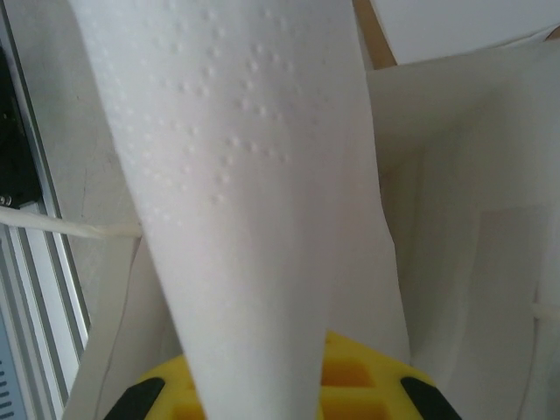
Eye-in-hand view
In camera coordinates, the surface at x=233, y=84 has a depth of 1.9 inches.
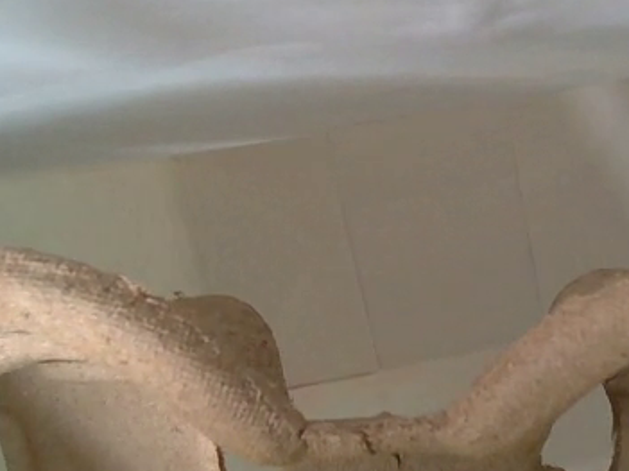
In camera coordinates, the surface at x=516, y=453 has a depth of 2.8 inches.
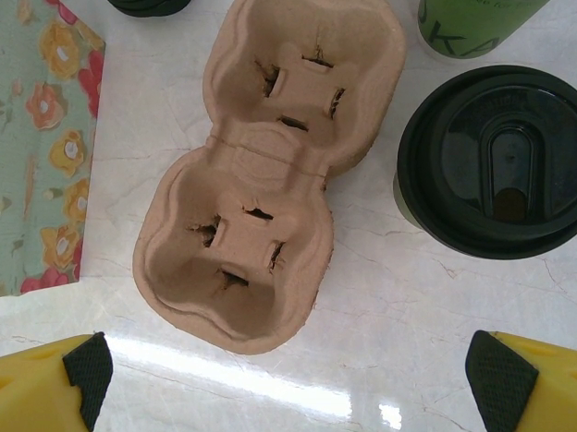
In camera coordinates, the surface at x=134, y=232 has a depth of 11.8 inches.
